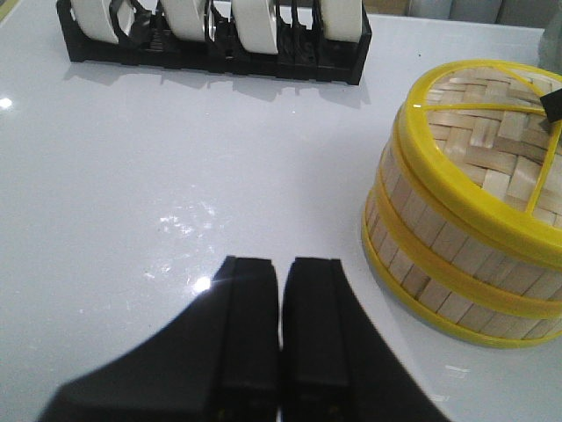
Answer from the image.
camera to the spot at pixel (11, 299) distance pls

0.355 m

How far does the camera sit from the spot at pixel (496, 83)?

0.358 m

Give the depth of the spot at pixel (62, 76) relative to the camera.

0.566 m

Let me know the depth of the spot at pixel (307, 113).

0.568 m

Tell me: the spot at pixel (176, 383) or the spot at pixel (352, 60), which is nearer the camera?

the spot at pixel (176, 383)

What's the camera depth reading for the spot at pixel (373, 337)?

0.084 m

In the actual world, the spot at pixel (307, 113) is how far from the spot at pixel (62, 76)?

0.323 m

